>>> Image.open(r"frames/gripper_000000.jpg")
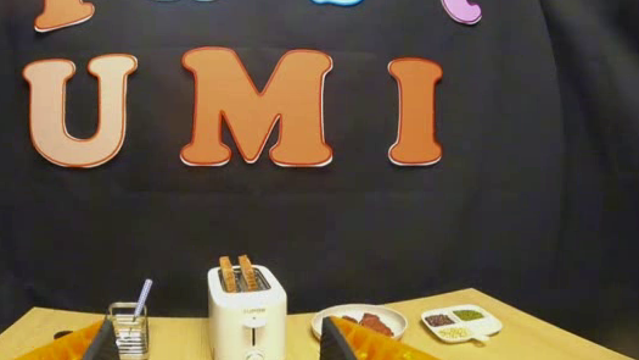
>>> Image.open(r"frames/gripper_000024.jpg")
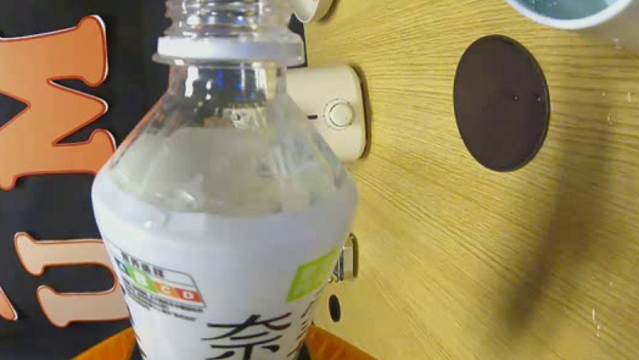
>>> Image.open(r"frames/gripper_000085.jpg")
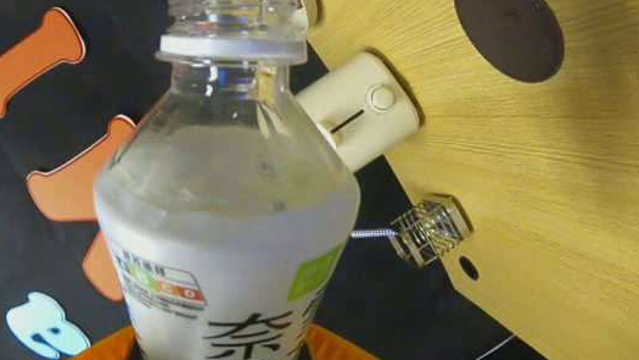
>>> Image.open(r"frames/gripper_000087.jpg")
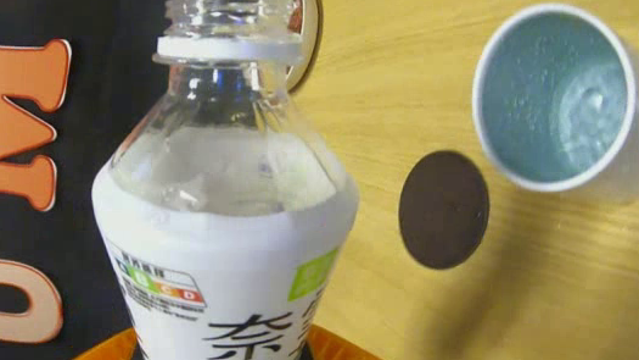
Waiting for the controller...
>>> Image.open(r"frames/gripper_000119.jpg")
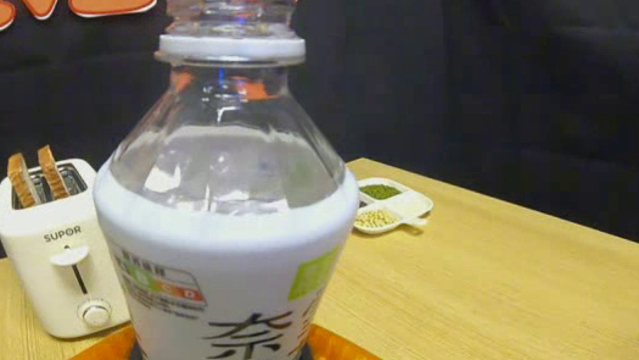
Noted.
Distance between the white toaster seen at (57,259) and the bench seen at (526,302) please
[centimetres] ~46.2 centimeters.
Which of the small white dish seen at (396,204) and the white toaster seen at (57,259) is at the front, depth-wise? The white toaster.
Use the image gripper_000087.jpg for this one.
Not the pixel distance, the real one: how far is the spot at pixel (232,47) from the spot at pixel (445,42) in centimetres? ~26.6 centimeters.
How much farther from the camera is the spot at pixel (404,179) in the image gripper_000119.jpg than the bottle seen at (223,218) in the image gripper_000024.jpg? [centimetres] 65.6 centimeters.
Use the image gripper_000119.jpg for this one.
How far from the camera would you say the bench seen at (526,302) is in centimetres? ~38.2 centimeters.
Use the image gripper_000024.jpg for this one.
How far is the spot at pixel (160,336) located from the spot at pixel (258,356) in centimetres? ~2.6 centimeters.
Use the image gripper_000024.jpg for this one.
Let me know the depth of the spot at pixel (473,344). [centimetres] ~26.8 centimeters.
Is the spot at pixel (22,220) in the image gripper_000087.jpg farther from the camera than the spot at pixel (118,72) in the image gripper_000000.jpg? Nope.
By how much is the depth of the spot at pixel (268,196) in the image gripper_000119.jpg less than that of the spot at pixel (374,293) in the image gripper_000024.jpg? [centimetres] 36.7 centimeters.
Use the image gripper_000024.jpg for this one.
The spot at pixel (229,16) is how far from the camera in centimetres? ~7.2 centimeters.
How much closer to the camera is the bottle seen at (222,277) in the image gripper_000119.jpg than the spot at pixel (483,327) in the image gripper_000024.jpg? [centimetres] 18.7 centimeters.
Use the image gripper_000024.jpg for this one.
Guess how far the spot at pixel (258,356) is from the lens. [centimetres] ~9.2 centimeters.
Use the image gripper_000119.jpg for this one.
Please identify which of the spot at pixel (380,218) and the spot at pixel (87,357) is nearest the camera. The spot at pixel (87,357).
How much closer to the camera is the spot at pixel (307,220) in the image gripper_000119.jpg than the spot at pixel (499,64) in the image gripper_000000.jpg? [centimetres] 99.1 centimeters.
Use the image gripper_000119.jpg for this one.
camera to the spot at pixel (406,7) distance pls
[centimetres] ~92.3 centimeters.
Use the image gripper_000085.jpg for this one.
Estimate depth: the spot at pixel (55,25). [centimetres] ~61.1 centimeters.
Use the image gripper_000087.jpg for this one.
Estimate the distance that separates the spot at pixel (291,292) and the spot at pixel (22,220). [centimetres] ~71.7 centimeters.
